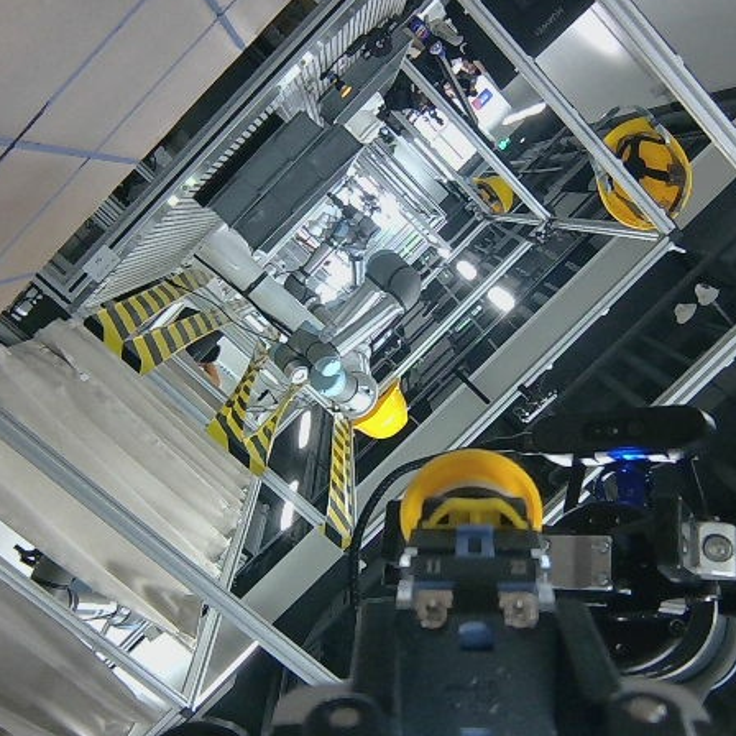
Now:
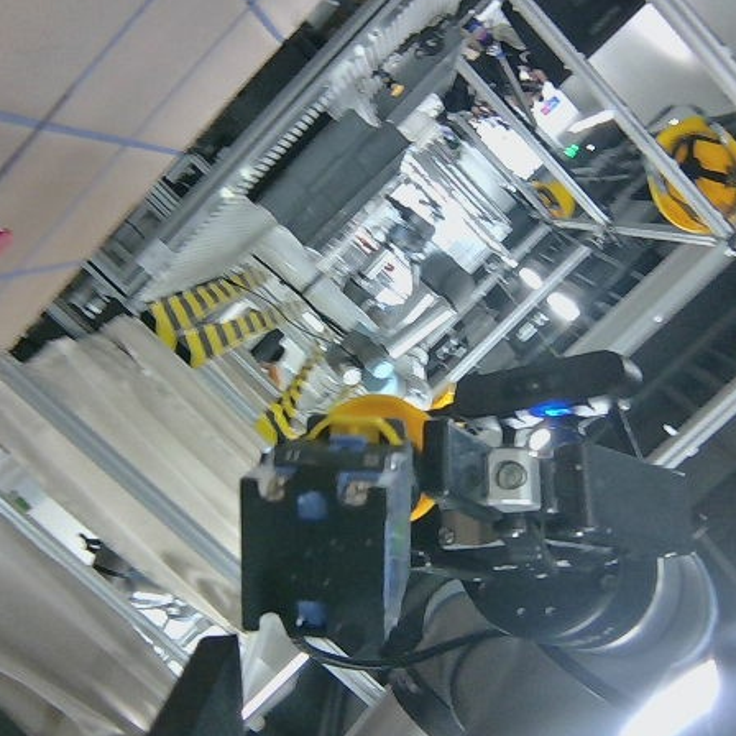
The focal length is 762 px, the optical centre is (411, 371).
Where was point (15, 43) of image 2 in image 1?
out of view
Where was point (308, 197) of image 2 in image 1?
[259, 200]
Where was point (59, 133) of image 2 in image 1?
[30, 150]
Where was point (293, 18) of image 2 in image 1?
[255, 28]
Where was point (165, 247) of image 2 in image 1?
[112, 253]
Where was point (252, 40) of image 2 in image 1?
[216, 50]
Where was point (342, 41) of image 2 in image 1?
[292, 46]
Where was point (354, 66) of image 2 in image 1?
[304, 69]
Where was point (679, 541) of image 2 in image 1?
moved
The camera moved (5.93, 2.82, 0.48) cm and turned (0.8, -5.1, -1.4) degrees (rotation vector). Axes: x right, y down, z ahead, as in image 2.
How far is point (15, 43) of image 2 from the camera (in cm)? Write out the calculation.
Match in image 1: out of view, so can't triangulate
Depth by eye ≈ 60.9 cm
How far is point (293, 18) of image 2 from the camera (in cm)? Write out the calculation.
Match in image 1: (255, 28)
Lens distortion: small
Without the rotation = (255, 28) rotated by (-0.8, 5.1, 1.4) degrees = (333, 42)
Parallax in x = 333 - 293 = 40 px
Pixels from centre = 333 - 411 = -78 px
Depth = (focal length × move right - pixels from centre × move ahead) / parallax = (762 × 5.93 - (-78) × 0.48) / 40 = (4518.66 - (-37.44)) / 40 = 4556.1 / 40 = 113.9 cm
